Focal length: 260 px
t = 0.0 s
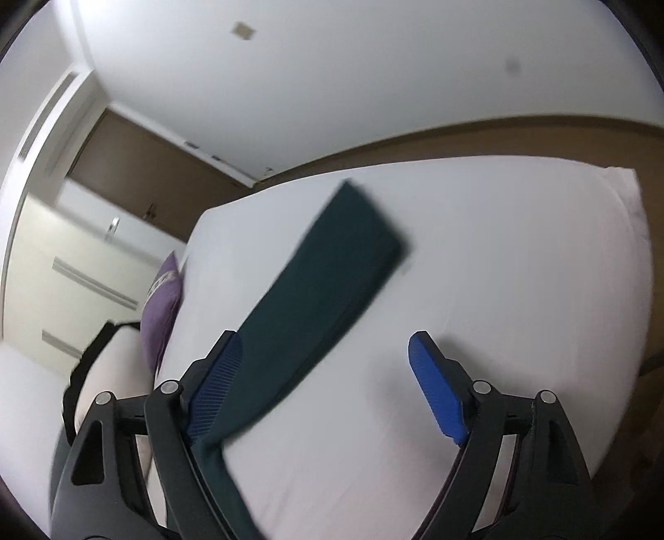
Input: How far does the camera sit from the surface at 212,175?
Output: Around 262.9 centimetres
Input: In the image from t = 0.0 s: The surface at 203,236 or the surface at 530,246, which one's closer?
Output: The surface at 530,246
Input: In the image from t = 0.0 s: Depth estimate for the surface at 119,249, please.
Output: Around 208.8 centimetres
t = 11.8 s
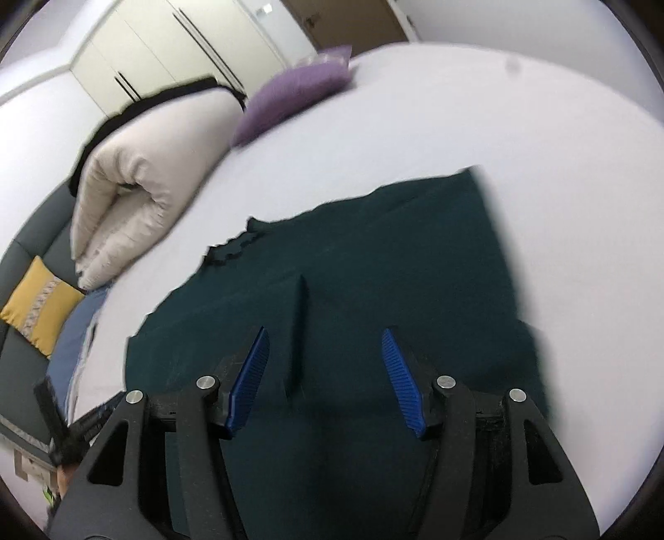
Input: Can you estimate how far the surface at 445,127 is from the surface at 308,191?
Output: Around 21.9 centimetres
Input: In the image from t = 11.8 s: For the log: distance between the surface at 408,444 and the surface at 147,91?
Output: Around 285.7 centimetres
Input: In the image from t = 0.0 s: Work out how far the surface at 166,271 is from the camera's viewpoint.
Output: Around 109.2 centimetres
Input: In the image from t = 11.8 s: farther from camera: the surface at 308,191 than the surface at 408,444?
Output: Yes
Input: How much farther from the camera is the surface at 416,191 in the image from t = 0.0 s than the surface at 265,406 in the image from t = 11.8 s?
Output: 7.2 centimetres
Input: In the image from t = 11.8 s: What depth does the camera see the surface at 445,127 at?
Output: Around 28.1 centimetres
